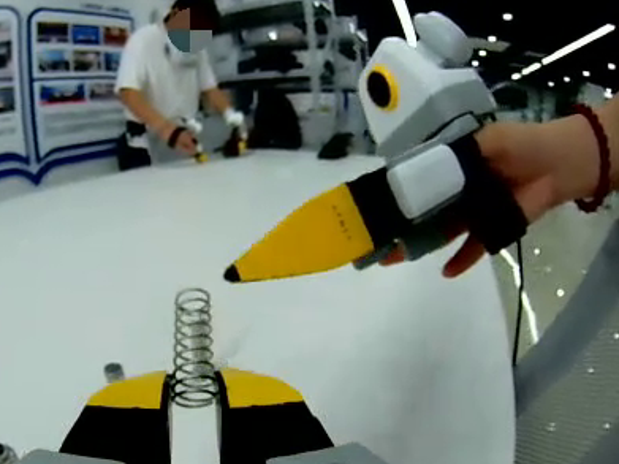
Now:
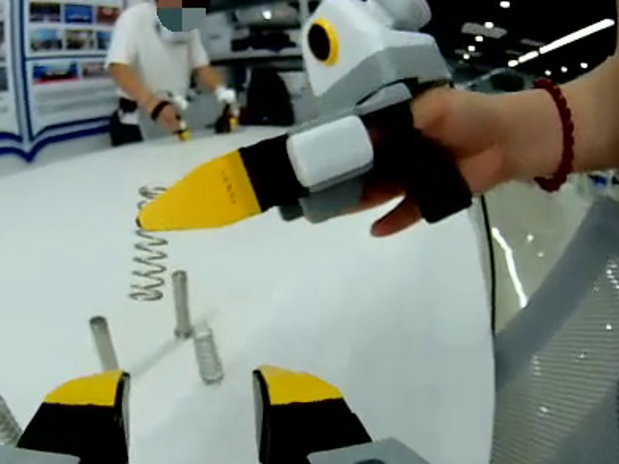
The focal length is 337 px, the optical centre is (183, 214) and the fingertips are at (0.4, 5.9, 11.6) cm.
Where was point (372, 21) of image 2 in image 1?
[426, 64]
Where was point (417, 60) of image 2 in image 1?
[468, 96]
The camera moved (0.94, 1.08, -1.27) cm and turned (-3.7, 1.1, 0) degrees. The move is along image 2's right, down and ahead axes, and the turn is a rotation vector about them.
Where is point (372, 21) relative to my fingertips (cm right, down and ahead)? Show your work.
In image 1: (426, 64)
Lens distortion: too large to triangulate
Estimated depth ≈ 12.7 cm
Right of the camera ≈ 9.3 cm
Down from the camera ≈ -9.5 cm
Offset = (right, down, depth) − fingertips = (9.3, -9.5, 12.7) − (0.4, 5.9, 11.6) = (8.9, -15.4, 1.1) cm
Would closing now pinch that exact spot? no
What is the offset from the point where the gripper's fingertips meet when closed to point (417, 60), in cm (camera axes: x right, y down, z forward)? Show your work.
In image 1: (468, 96)
Lens distortion: too large to triangulate
Estimated depth ≈ 12.4 cm
Right of the camera ≈ 11.5 cm
Down from the camera ≈ -7.6 cm
Offset = (right, down, depth) − fingertips = (11.5, -7.6, 12.4) − (0.4, 5.9, 11.6) = (11.1, -13.5, 0.8) cm
Would closing now pinch that exact spot? no
